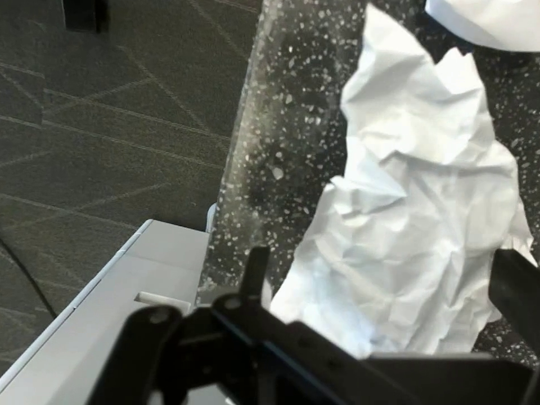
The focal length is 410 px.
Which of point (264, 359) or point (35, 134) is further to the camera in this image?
point (35, 134)

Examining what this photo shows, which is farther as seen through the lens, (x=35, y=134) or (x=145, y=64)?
(x=35, y=134)

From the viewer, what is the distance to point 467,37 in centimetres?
14.3

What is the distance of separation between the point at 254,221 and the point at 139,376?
0.384 feet

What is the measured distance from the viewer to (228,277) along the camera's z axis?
20.9cm

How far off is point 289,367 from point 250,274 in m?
0.047

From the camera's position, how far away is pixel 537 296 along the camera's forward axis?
11.5cm

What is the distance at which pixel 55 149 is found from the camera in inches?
43.57

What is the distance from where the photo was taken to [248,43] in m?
0.973

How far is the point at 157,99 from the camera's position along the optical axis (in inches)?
40.92

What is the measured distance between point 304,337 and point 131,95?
1.051m

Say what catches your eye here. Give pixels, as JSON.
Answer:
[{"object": "crumpled white tissue", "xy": [432, 214]}]

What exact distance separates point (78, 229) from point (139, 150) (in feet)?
0.991

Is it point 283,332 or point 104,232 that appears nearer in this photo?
point 283,332

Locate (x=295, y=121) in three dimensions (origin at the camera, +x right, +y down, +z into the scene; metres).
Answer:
(0.011, -0.035, 0.179)

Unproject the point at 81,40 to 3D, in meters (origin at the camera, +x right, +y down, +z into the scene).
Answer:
(-0.435, -0.377, 1.002)

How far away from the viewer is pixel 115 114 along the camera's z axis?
106.2 cm

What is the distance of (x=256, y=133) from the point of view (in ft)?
0.599
